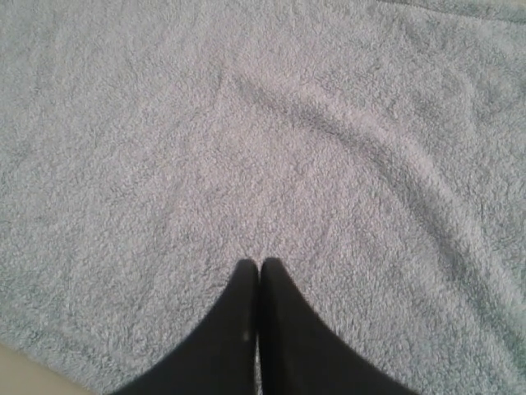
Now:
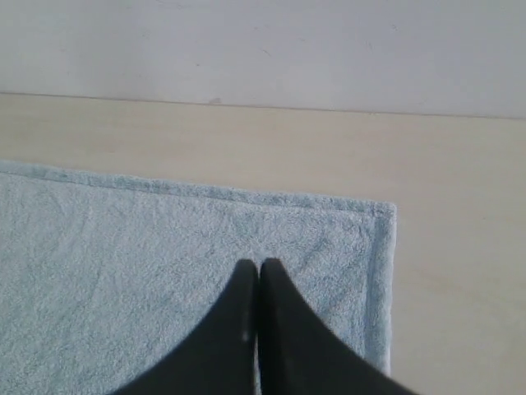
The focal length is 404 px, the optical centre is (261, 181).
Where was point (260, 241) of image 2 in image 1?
[449, 59]
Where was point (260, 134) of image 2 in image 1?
out of view
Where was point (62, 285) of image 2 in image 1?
[174, 86]
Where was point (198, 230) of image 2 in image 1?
[355, 38]
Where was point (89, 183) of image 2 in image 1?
out of view
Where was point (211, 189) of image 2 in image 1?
out of view
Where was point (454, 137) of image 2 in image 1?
out of view
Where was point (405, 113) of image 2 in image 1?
out of view
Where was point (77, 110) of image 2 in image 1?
out of view
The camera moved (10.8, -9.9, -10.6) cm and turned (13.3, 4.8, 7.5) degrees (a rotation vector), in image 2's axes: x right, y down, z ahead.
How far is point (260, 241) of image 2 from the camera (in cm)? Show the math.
Match in image 1: (449, 59)
Lens distortion: small
Corrected for the turn = (449, 59) rotated by (-13.3, -4.8, -7.5) degrees = (392, 139)
Disparity in x = 392 - 260 = 132 px
Pixels from centre = 392 - 261 = 131 px
Depth = (focal length * move right - pixels from centre * move ahead) / disparity = (404 * 10.8 - 131 * (-10.6)) / 132 = (4363.2 - (-1388.6)) / 132 = 5751.8 / 132 = 43.6 cm
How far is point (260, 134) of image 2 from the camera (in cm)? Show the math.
Match in image 1: out of view, so can't triangulate
Depth: about 55.3 cm
